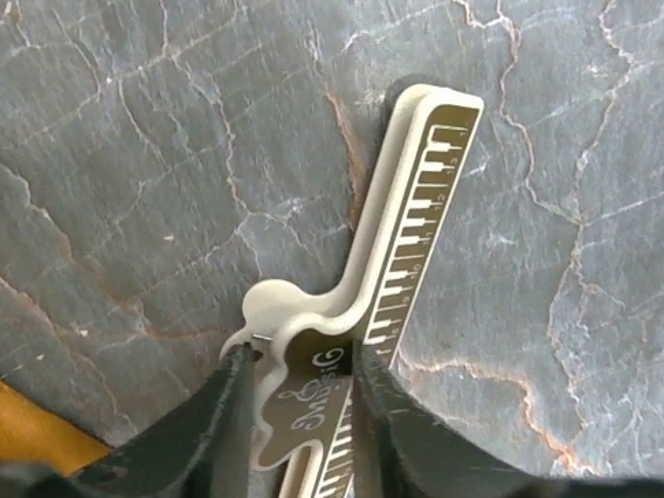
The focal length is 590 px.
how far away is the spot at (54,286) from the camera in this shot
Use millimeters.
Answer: Depth: 149 mm.
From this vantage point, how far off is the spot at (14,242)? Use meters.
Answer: Roughly 0.143 m.
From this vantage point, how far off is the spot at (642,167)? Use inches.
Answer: It's about 6.0 in away.
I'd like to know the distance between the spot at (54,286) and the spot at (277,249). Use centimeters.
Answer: Around 5.8 cm, point to point.
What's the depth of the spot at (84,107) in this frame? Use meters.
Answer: Roughly 0.133 m.
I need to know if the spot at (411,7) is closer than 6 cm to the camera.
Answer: No.
